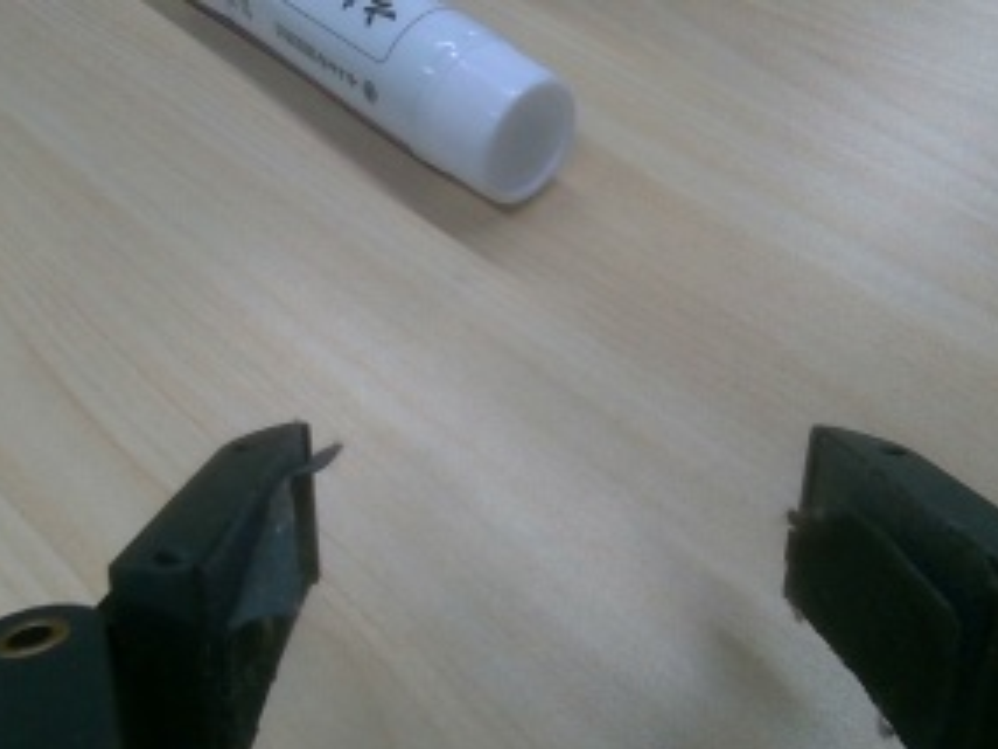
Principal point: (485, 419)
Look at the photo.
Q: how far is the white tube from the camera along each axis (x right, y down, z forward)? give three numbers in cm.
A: (-1.6, -7.3, 15.4)
